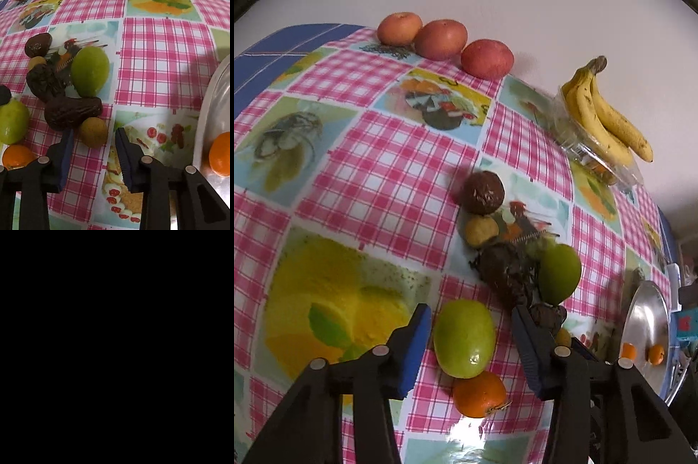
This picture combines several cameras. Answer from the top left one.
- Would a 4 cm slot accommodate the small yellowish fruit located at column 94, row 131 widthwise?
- yep
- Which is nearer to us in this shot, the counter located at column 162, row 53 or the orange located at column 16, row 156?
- The orange is in front.
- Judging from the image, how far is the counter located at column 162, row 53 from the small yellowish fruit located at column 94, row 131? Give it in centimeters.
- 11.5 cm
